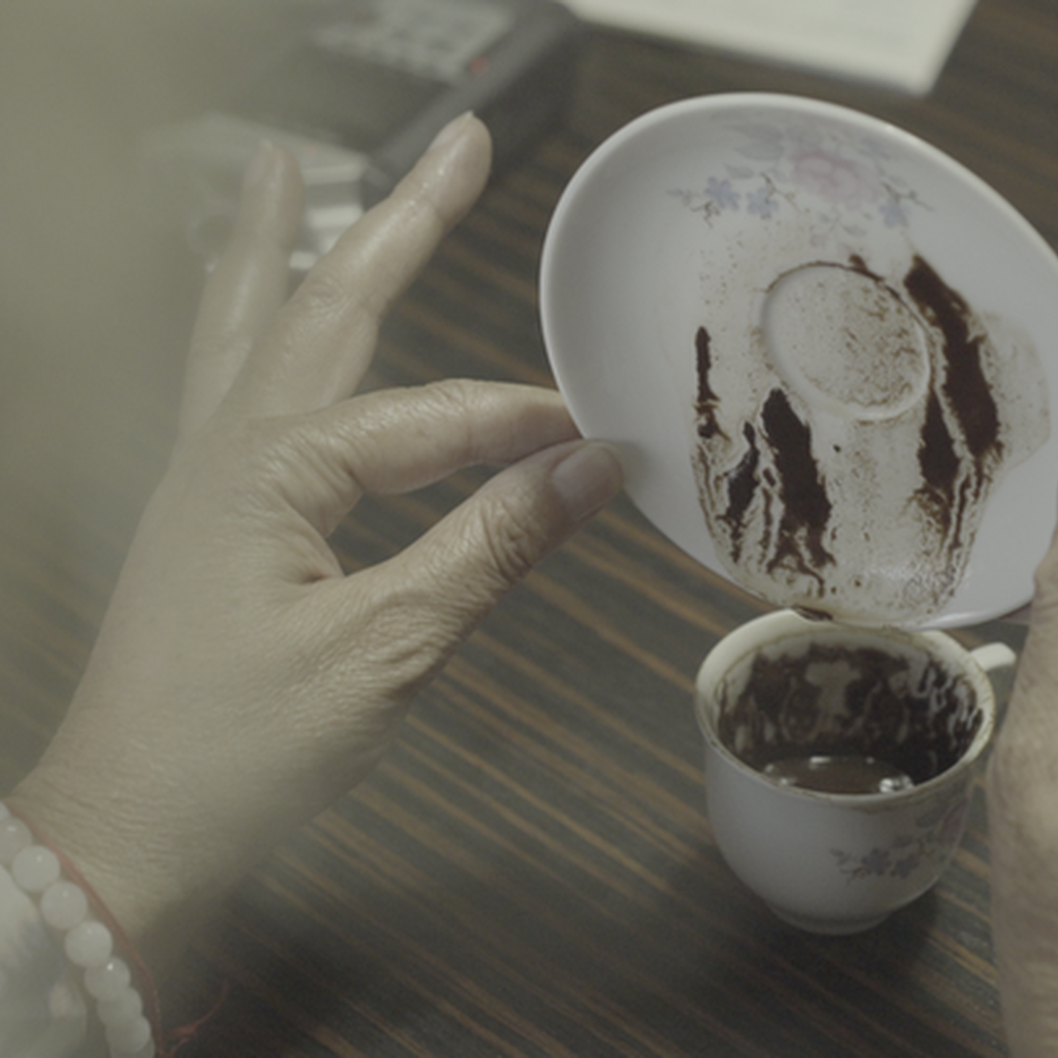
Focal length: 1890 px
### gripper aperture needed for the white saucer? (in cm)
About 10.7 cm.

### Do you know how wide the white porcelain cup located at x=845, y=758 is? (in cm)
About 6.1 cm.

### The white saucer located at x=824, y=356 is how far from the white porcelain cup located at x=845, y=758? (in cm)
About 10.0 cm.

